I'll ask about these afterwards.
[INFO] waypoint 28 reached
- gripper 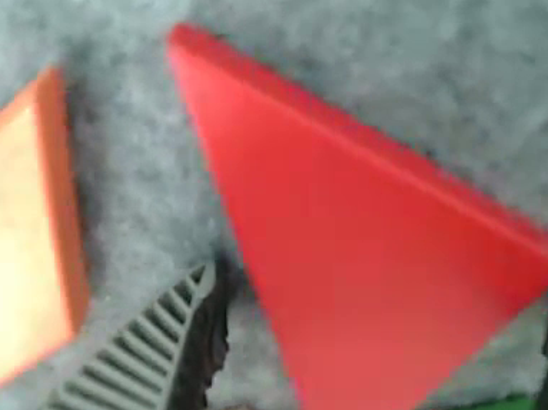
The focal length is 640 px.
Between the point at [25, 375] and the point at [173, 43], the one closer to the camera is the point at [173, 43].
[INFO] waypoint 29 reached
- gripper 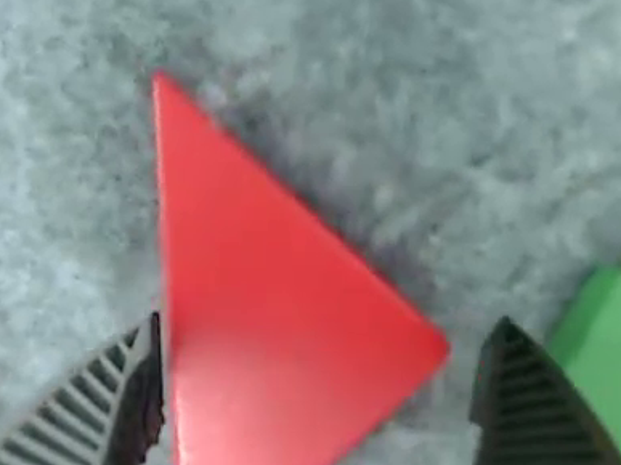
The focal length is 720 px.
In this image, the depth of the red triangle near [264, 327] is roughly 11.6 centimetres.
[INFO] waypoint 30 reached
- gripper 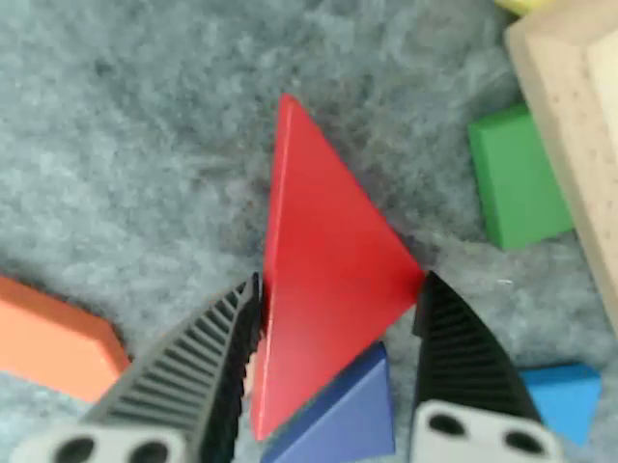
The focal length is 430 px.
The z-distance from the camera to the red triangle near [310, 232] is 10.6 centimetres.
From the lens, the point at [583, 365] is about 14.1 centimetres away.
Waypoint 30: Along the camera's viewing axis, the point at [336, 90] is 10.2 centimetres out.
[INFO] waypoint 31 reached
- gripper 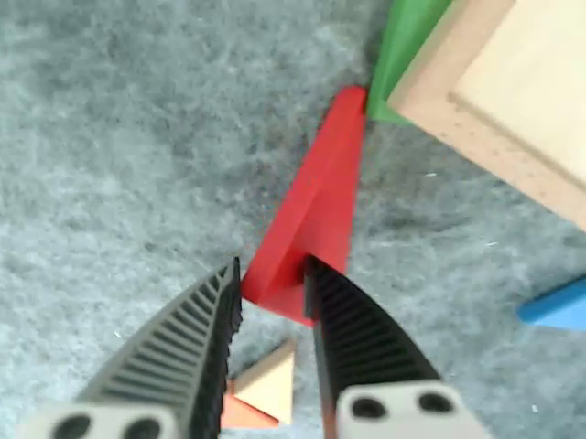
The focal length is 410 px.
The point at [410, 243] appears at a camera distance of 13.2 centimetres.
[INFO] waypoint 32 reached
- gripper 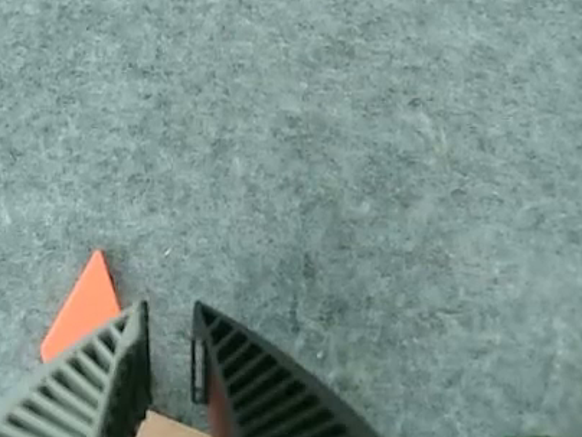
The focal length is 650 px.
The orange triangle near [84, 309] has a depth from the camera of 18.2 centimetres.
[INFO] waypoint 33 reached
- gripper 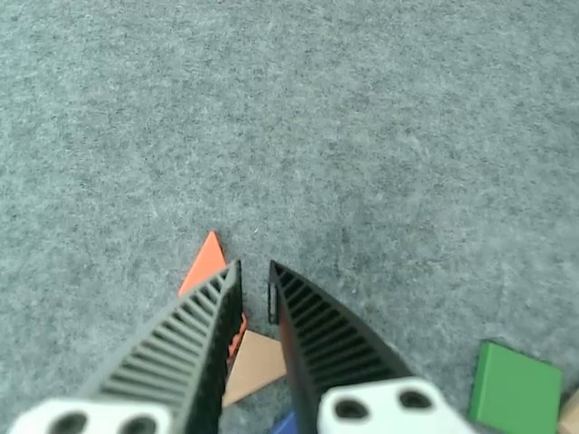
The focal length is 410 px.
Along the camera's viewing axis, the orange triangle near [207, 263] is 19.0 centimetres out.
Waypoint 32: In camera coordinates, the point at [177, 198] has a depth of 21.4 centimetres.
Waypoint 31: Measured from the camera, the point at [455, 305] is 14.9 centimetres away.
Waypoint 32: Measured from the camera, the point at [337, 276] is 21.5 centimetres away.
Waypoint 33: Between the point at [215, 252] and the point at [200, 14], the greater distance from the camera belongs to the point at [200, 14].
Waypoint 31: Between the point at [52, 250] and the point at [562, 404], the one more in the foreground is the point at [52, 250].
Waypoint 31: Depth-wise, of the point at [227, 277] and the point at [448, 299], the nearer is the point at [227, 277].
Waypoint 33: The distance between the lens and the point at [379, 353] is 8.8 centimetres.
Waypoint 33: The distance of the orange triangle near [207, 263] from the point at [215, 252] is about 0.6 centimetres.
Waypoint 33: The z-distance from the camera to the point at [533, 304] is 20.8 centimetres.
